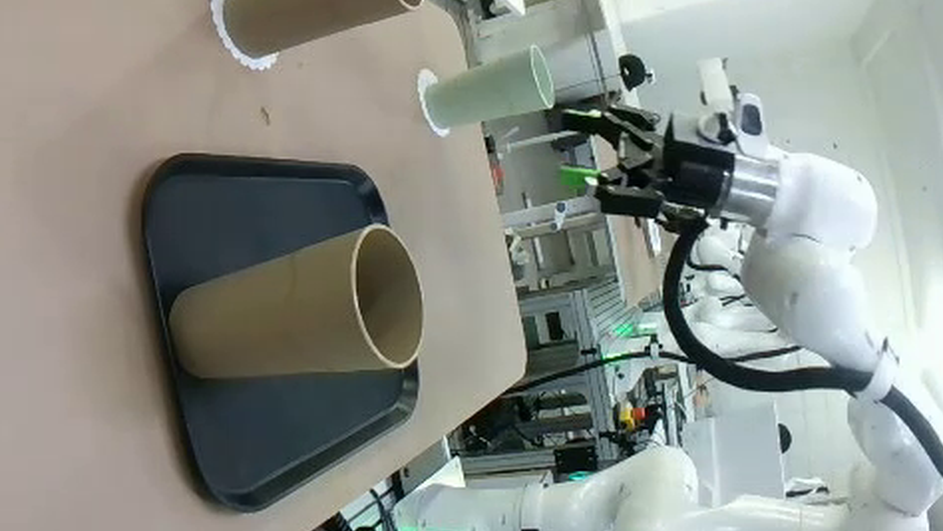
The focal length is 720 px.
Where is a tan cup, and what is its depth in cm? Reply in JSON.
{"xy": [291, 307], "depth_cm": 41.3}
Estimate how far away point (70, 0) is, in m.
0.39
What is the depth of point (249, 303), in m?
0.43
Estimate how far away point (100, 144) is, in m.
0.41
